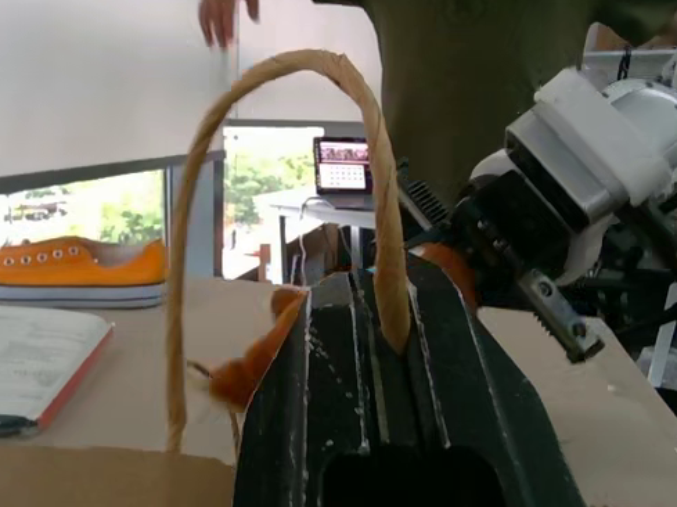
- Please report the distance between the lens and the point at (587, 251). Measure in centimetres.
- Somewhere near 21.4 cm.
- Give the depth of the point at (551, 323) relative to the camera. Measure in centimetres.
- Approximately 20.0 cm.
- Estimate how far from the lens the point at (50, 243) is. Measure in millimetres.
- It's 645 mm away.
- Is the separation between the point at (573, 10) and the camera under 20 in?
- no
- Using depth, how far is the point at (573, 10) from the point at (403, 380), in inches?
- About 39.1 in.
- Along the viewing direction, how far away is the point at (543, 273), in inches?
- About 8.2 in.
